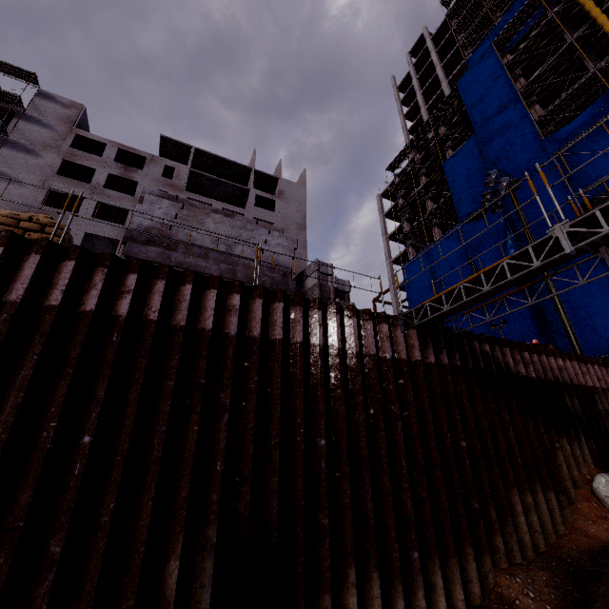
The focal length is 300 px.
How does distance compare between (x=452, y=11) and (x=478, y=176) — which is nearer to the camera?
(x=478, y=176)

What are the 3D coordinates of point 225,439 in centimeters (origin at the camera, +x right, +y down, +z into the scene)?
(-140, 236, 535)

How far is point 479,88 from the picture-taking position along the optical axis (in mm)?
29641

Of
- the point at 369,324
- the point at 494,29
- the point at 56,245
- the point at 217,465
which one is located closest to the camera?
the point at 217,465

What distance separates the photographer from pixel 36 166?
1166 inches

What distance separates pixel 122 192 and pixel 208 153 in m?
11.9

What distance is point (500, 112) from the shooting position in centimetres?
2695

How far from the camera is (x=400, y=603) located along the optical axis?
5484 millimetres

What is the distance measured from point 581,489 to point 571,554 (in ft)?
9.01

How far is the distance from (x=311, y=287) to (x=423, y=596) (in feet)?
22.6

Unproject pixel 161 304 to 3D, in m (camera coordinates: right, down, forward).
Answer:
(-2.74, 0.01, 5.83)

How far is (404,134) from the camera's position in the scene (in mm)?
49375

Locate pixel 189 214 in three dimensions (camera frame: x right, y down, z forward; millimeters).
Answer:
(-2917, -2288, 7746)

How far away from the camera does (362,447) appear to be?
6422 mm

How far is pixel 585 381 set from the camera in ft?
37.7

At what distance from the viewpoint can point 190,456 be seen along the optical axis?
5023mm

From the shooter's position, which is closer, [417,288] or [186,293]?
[186,293]

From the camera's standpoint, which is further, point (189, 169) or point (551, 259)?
point (189, 169)

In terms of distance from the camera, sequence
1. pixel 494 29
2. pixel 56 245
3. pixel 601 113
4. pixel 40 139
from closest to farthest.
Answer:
pixel 56 245, pixel 601 113, pixel 40 139, pixel 494 29

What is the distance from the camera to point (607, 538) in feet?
24.4

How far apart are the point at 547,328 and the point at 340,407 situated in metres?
20.8

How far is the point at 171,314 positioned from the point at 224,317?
3.32ft

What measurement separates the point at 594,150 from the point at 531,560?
82.5ft
